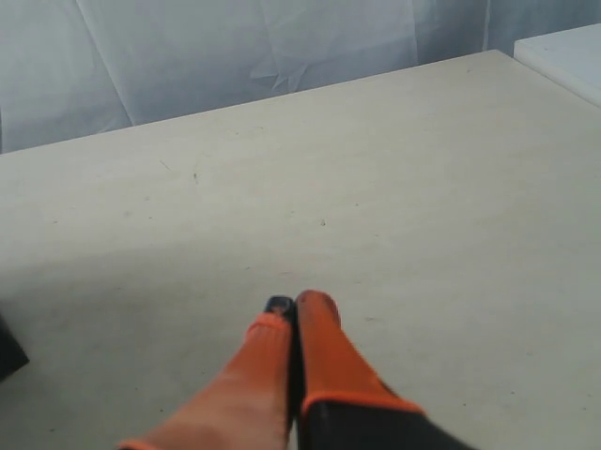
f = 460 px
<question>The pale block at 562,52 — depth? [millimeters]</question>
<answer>583 millimeters</answer>
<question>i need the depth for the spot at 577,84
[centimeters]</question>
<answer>52.8 centimeters</answer>
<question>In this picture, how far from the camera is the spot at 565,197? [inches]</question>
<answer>15.4 inches</answer>
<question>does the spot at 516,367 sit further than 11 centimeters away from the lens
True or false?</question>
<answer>True</answer>
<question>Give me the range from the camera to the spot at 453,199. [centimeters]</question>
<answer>41.2 centimeters</answer>
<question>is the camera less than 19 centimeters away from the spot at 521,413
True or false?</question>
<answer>False</answer>
